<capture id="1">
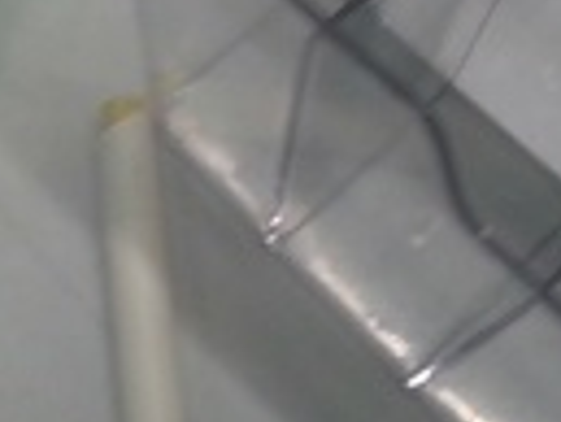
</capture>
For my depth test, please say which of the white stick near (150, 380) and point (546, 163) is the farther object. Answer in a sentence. Depth comparison of the white stick near (150, 380) and point (546, 163): the farther is point (546, 163).
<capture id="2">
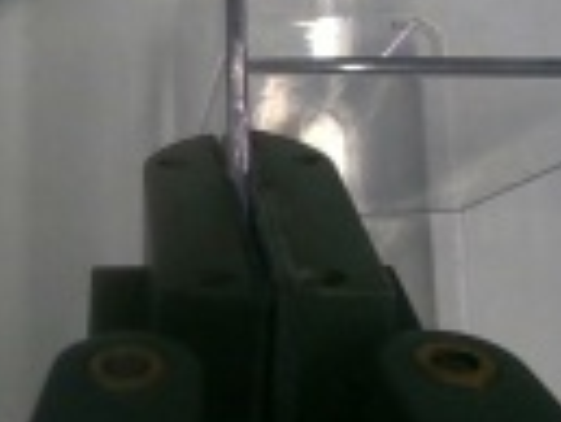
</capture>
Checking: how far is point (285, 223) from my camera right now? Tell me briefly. Point (285, 223) lies at roughly 91 mm from the camera.
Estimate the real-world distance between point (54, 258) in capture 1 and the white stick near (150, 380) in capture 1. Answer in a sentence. The vector from point (54, 258) in capture 1 to the white stick near (150, 380) in capture 1 has a length of 38 mm.
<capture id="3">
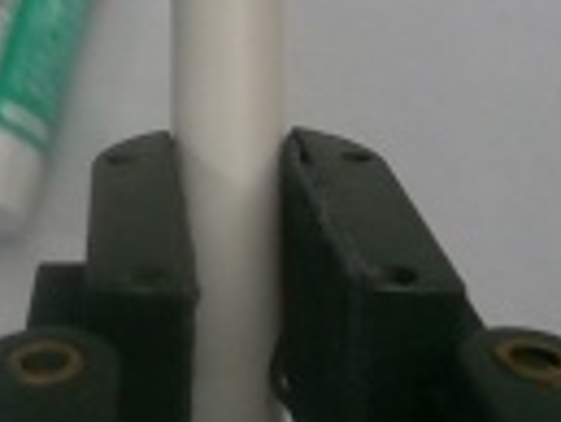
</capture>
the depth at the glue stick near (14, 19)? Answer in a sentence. The distance from the camera to the glue stick near (14, 19) is 183 mm.
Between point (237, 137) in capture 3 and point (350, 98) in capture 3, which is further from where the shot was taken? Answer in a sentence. Depth comparison of point (350, 98) in capture 3 and point (237, 137) in capture 3: the farther is point (350, 98) in capture 3.
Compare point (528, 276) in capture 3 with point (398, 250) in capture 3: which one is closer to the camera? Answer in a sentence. Between point (528, 276) in capture 3 and point (398, 250) in capture 3, the one that comes first in depth is point (398, 250) in capture 3.
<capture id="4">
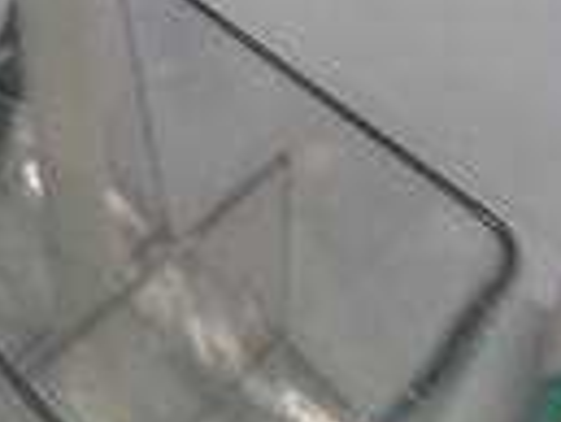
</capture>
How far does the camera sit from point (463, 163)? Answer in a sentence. From the viewpoint of this photo, point (463, 163) is 257 mm away.
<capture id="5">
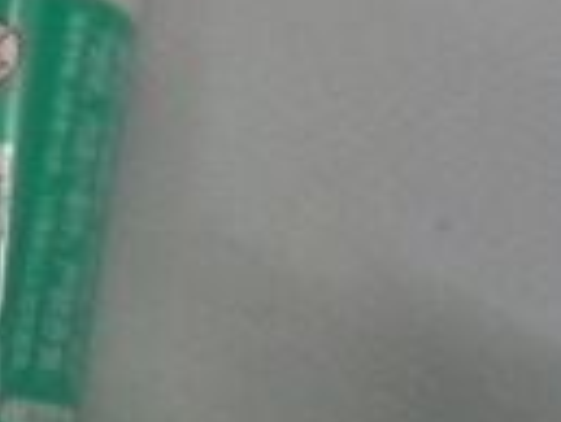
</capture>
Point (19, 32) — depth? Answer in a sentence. Seen from the camera, point (19, 32) lies at a depth of 113 mm.
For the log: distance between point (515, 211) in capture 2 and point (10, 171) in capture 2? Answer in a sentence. Point (10, 171) in capture 2 lies at a distance from point (515, 211) in capture 2 of about 110 mm.
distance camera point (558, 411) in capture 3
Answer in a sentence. From where the picture was taken, point (558, 411) in capture 3 is about 69 mm away.
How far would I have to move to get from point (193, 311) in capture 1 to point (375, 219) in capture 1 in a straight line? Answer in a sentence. The real-world distance between point (193, 311) in capture 1 and point (375, 219) in capture 1 is approximately 45 mm.
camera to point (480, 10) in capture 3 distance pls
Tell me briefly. Point (480, 10) in capture 3 sits 215 mm from the camera.
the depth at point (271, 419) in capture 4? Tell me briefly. Point (271, 419) in capture 4 is at a depth of 222 mm.
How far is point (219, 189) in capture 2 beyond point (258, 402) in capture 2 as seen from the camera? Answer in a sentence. Along the optical axis, point (219, 189) in capture 2 lies beyond point (258, 402) in capture 2 by 22 mm.
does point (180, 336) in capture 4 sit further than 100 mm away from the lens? Yes.
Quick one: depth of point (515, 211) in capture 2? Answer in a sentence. From where the picture was taken, point (515, 211) in capture 2 is about 213 mm away.
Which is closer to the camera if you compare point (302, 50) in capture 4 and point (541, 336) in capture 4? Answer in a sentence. For point (302, 50) in capture 4 versus point (541, 336) in capture 4, closer to the camera is point (541, 336) in capture 4.
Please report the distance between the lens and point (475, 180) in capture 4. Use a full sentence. The distance between the camera and point (475, 180) in capture 4 comes out to 254 mm.
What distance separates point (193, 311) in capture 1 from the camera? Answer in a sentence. Along the camera's viewing axis, point (193, 311) in capture 1 is 207 mm out.
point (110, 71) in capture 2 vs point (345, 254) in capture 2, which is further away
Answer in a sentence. Depth comparison of point (110, 71) in capture 2 and point (345, 254) in capture 2: the farther is point (110, 71) in capture 2.
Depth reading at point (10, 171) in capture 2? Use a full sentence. The distance between the camera and point (10, 171) in capture 2 comes out to 201 mm.
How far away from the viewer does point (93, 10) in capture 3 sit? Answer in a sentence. Looking through the camera, point (93, 10) in capture 3 is about 212 mm away.
